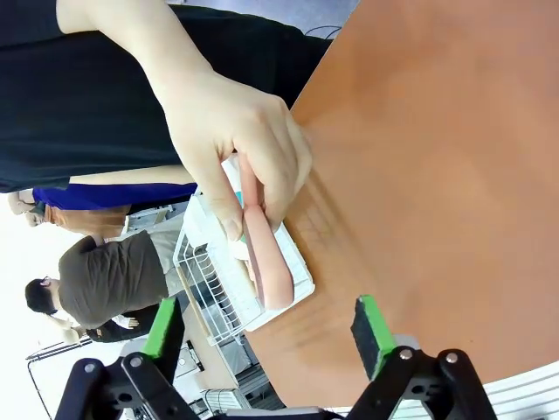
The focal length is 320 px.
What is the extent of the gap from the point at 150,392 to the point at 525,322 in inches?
17.25

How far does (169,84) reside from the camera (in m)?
0.240

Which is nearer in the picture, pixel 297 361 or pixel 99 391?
pixel 99 391

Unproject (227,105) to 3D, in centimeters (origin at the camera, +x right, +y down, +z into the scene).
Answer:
(-4.0, -8.4, 22.8)

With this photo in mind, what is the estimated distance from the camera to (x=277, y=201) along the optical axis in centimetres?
24.0

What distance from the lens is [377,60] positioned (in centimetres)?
41.5

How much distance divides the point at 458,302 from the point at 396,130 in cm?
26.5

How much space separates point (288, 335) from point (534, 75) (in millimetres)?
763

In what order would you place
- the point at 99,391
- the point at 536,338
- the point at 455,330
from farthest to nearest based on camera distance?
the point at 455,330, the point at 536,338, the point at 99,391

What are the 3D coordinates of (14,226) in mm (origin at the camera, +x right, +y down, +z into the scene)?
(-3747, 147, 3318)

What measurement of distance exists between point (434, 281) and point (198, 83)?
404mm

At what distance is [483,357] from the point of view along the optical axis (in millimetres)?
366

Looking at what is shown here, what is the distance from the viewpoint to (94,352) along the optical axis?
289.9 cm

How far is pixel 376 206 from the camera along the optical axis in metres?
0.485

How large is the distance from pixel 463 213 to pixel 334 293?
1.042 feet

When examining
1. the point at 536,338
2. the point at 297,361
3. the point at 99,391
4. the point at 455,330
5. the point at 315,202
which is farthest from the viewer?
the point at 297,361

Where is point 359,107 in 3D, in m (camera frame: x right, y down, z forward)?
(0.124, -0.170, 0.465)

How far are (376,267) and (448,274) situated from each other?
135 millimetres

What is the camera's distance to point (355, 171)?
503 millimetres

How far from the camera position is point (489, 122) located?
312 mm

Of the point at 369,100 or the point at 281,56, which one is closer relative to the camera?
the point at 369,100

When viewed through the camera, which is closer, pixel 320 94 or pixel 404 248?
pixel 404 248

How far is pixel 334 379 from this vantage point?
0.670 metres
